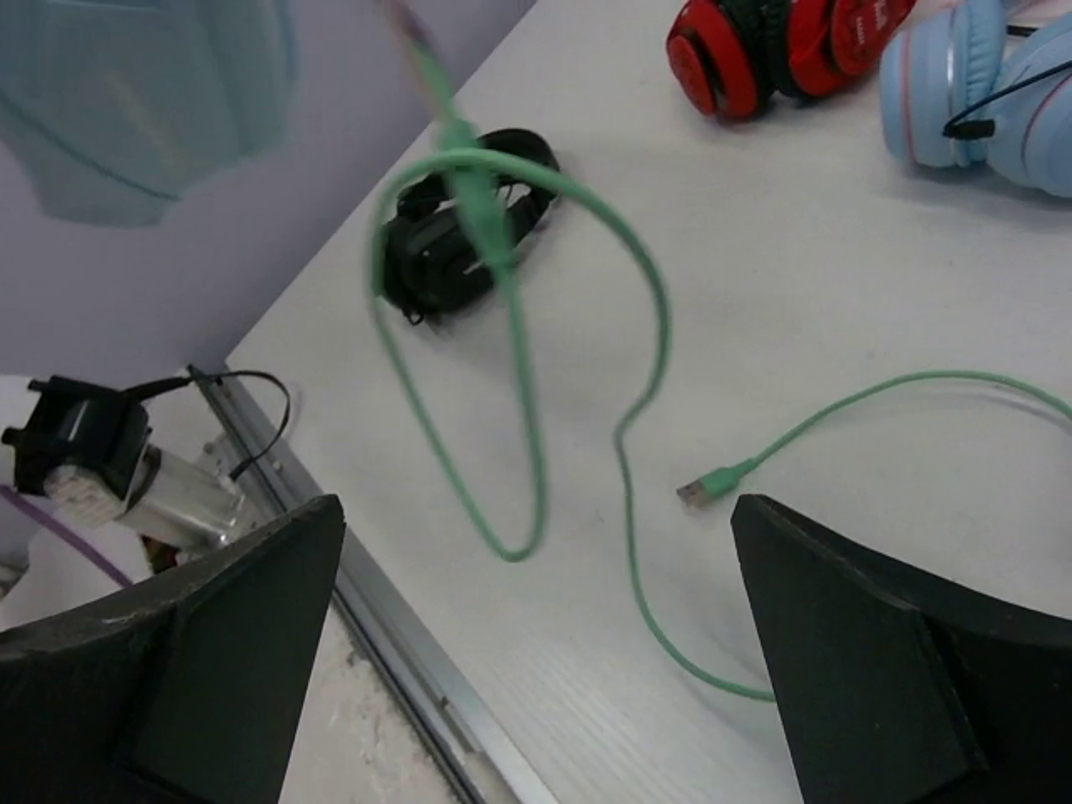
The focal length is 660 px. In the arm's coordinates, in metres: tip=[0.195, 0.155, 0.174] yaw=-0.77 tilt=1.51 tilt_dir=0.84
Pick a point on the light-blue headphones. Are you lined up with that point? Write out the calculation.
Light-blue headphones: pixel (958, 108)
Spot straight below the gripper: (774, 696)
Offset right in the picture ≈ 0.158 m
Offset up in the picture ≈ 0.230 m
Picture right, in the arm's axes = (cos(yaw), sin(yaw)) = (cos(-0.77), sin(-0.77)) = (0.718, -0.696)
Picture up, in the arm's axes = (-sin(yaw), cos(yaw)) = (0.696, 0.718)
Move = offset right * picture right + offset up * picture up = 0.158 * (0.718, -0.696) + 0.230 * (0.696, 0.718) = (0.274, 0.055) m
Goal = tip + move = (0.195, 0.155) + (0.274, 0.055) = (0.469, 0.210) m
Distance to move = sqrt(0.274^2 + 0.055^2) = 0.279 m
Lined up (within 0.02 m)? 0.279 >= 0.02, so no
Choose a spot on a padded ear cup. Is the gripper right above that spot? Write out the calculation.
Padded ear cup: pixel (1029, 149)
Spot straight below the gripper: (774, 696)
Offset right in the picture ≈ 0.174 m
Offset up in the picture ≈ 0.198 m
Picture right, in the arm's axes = (cos(yaw), sin(yaw)) = (cos(-0.77), sin(-0.77)) = (0.718, -0.696)
Picture up, in the arm's axes = (-sin(yaw), cos(yaw)) = (0.696, 0.718)
Move = offset right * picture right + offset up * picture up = 0.174 * (0.718, -0.696) + 0.198 * (0.696, 0.718) = (0.263, 0.021) m
Goal = tip + move = (0.195, 0.155) + (0.263, 0.021) = (0.458, 0.176) m
Distance to move = sqrt(0.263^2 + 0.021^2) = 0.264 m
Lined up (within 0.02 m)? 0.264 >= 0.02, so no
